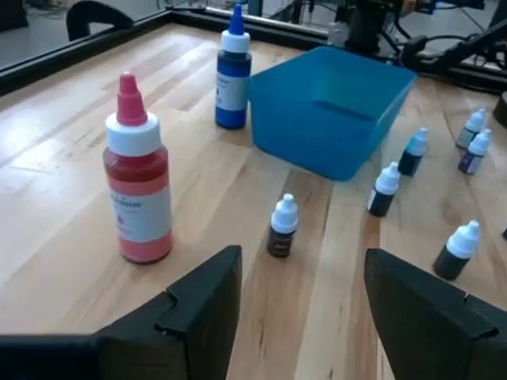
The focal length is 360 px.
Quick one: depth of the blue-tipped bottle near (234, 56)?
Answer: Around 0.343 m
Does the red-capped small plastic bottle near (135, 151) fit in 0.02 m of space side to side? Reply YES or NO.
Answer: NO
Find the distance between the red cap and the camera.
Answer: Around 0.177 m
